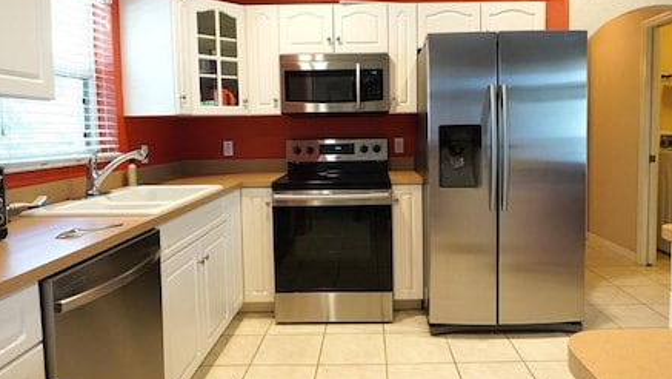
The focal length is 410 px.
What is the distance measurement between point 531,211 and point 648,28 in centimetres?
214

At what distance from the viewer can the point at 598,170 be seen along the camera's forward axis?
373 centimetres

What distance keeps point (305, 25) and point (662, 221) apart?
143 inches

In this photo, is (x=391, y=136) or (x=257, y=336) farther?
(x=391, y=136)

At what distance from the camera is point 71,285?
122 cm

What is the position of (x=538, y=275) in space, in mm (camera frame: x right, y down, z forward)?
(1199, 496, 2393)

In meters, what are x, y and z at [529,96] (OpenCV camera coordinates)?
(1.10, -0.53, 2.23)

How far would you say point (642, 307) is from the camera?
2.70 metres

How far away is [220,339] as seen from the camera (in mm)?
2596

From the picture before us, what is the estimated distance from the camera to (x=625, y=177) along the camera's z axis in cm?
340

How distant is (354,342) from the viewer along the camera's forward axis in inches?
97.5

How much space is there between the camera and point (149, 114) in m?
2.61

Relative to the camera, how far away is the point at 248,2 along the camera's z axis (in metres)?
3.14

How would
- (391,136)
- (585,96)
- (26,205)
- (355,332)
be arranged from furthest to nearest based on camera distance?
(391,136), (355,332), (585,96), (26,205)

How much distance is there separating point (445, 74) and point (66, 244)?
1.90 metres

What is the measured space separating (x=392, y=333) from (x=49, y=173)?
2001 mm

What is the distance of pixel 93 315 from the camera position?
51.4 inches

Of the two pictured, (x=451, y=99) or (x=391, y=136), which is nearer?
(x=451, y=99)

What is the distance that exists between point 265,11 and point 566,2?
6.49ft

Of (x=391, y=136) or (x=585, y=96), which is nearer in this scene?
(x=585, y=96)

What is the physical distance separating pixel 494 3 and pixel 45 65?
101 inches

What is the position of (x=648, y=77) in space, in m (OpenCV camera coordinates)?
(2.55, -0.91, 3.13)

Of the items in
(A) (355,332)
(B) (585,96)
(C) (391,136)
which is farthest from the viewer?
(C) (391,136)
